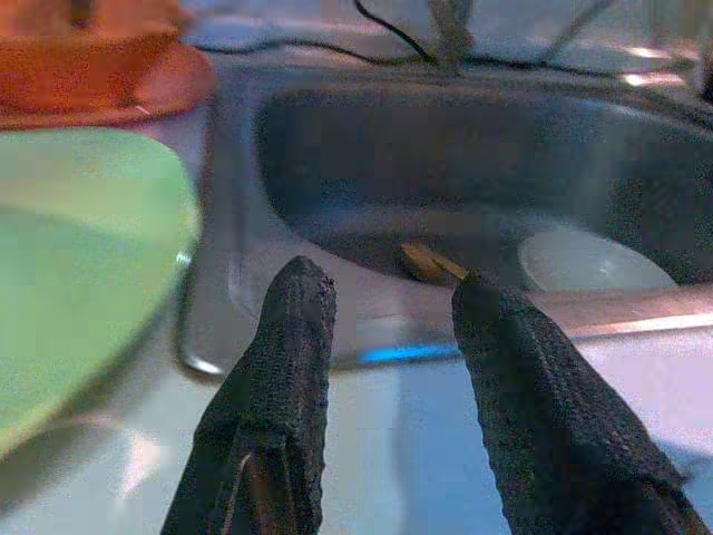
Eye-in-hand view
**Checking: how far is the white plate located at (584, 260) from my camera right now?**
519 millimetres

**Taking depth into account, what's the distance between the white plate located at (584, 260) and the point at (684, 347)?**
349 millimetres

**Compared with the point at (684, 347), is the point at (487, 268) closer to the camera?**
No

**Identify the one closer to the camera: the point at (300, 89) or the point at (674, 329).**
The point at (674, 329)

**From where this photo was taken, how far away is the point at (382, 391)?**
159 millimetres

